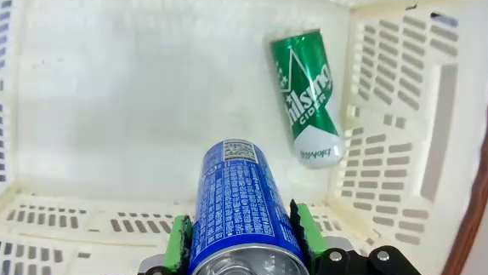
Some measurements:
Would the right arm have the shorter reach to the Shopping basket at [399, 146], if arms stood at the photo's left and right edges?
yes
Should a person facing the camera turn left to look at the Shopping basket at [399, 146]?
yes
